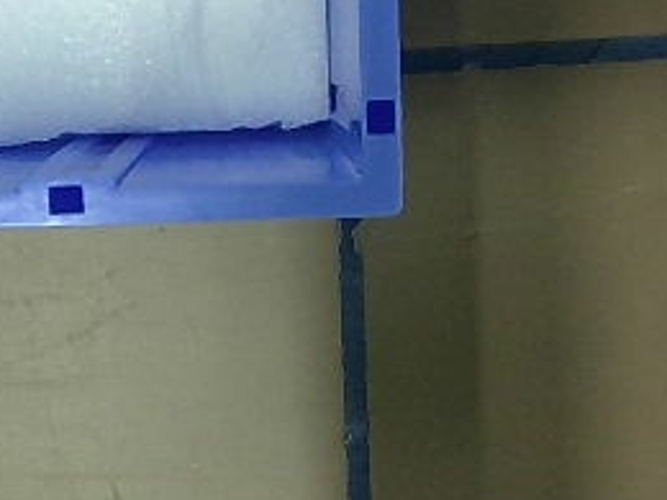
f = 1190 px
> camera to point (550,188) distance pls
Approximately 19.8 inches.
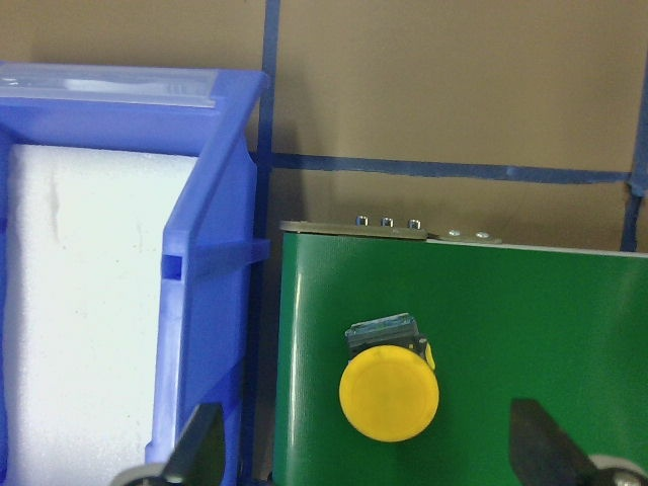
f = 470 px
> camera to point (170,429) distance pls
Approximately 7.9 inches.
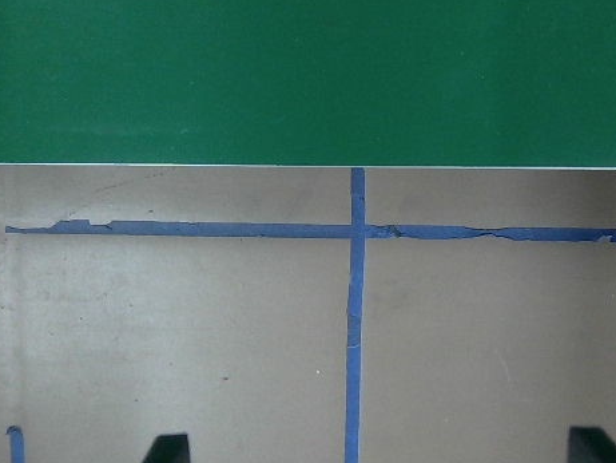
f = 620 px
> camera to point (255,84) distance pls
Approximately 14.2 inches.
